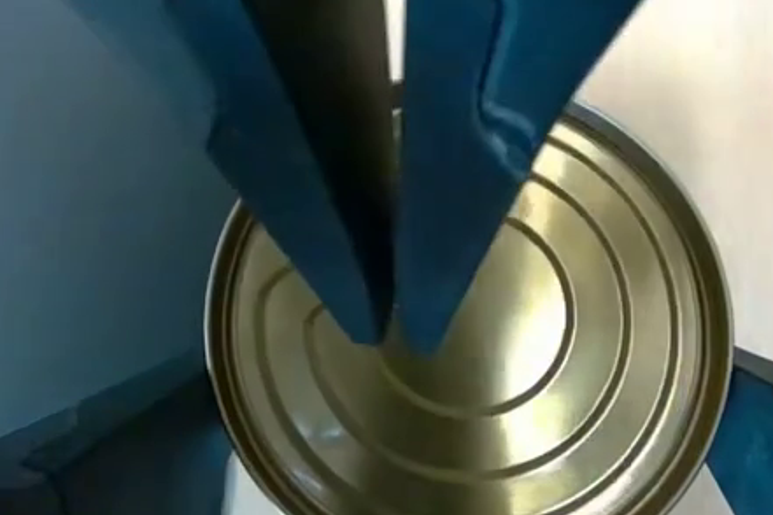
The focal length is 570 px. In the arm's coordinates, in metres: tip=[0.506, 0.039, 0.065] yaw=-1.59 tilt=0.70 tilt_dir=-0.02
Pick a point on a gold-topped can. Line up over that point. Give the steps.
Gold-topped can: pixel (470, 358)
Where the gripper would land: (463, 356)
Offset right in the image ≈ -0.001 m
Offset up in the image ≈ -0.004 m
Image right, in the arm's axes = (cos(yaw), sin(yaw)) = (cos(-1.59), sin(-1.59)) = (-0.019, -1.000)
Image up, in the arm's axes = (-sin(yaw), cos(yaw)) = (1.000, -0.019)
Move = offset right × image right + offset up × image up = -0.001 × (-0.019, -1.000) + (-0.004) × (1.000, -0.019) = (-0.004, 0.001) m
Target = tip + move = (0.506, 0.039) + (-0.004, 0.001) = (0.502, 0.040) m
Distance to move = √((-0.004)² + 0.001²) = 0.004 m
Lined up before the move (within 0.02 m)? 0.004 < 0.02, so yes
